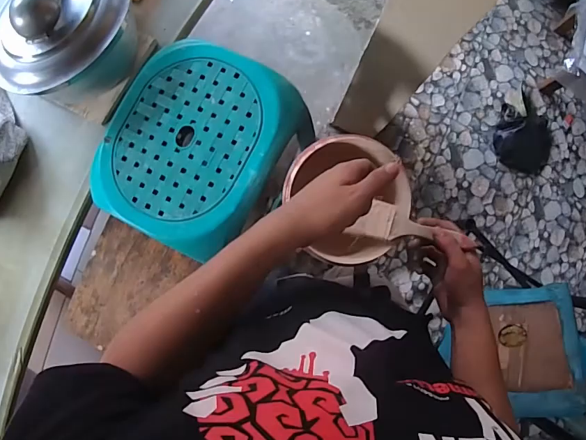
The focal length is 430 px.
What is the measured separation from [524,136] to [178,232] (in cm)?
145.7

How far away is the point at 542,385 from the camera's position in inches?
32.63

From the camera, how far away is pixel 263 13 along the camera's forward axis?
5.156 feet

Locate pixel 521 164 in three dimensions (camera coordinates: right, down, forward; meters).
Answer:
(0.920, -0.242, 1.553)

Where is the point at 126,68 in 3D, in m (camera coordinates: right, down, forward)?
(-0.285, -0.267, 0.671)

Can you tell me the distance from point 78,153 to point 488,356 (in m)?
0.722

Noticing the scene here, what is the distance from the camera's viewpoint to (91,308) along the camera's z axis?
1.102 metres

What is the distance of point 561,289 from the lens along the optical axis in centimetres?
100.0

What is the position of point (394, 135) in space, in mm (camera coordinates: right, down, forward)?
(364, -308, 1501)

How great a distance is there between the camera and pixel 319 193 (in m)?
0.396

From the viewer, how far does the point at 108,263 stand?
3.631 ft

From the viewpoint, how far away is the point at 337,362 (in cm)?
30.3

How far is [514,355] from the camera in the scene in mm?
918

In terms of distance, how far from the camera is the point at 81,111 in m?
0.684

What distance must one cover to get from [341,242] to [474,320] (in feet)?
0.656
